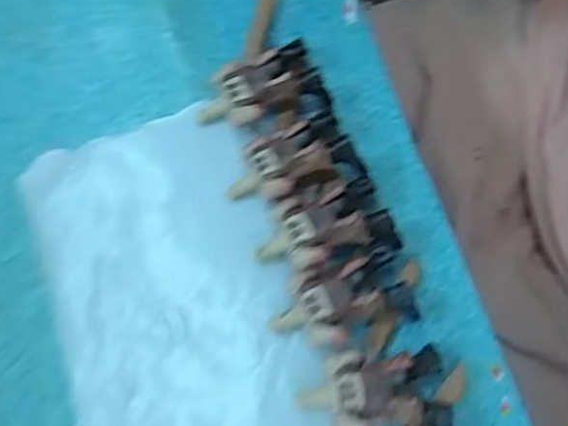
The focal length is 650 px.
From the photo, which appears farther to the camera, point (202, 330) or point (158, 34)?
point (158, 34)

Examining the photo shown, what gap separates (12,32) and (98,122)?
0.07 metres

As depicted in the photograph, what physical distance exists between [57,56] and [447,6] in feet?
1.01

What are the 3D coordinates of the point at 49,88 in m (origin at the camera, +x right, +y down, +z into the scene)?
(-0.116, -0.061, 0.314)

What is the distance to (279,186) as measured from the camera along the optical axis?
28.3 centimetres

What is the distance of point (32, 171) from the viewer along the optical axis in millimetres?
300

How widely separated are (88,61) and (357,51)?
135 millimetres

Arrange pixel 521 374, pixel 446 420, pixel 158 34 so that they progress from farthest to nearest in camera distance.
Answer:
pixel 521 374 > pixel 158 34 > pixel 446 420

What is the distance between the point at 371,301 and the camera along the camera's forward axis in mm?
269

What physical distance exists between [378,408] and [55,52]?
22.7 cm

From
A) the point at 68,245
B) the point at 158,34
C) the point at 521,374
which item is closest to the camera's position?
the point at 68,245

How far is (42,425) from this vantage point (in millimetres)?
264

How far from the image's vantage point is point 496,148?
44.4cm

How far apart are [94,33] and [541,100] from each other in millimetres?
289

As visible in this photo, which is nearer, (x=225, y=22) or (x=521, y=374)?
(x=225, y=22)

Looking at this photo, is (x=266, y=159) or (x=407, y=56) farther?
(x=407, y=56)

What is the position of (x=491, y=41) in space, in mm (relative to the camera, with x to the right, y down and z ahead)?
(143, -119, 459)

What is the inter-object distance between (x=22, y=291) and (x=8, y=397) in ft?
0.15

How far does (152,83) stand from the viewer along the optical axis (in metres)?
0.32

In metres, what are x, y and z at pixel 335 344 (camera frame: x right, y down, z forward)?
(0.021, 0.054, 0.266)

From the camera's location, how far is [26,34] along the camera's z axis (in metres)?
0.32

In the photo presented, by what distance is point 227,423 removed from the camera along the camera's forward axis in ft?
0.88

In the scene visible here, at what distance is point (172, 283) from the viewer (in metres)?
0.28
